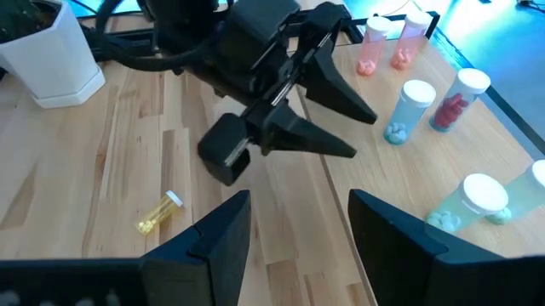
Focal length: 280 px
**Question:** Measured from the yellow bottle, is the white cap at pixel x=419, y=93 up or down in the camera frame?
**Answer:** Up

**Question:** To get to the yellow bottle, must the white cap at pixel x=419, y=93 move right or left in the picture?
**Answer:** Left

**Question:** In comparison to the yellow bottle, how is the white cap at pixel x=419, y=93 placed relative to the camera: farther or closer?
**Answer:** Closer

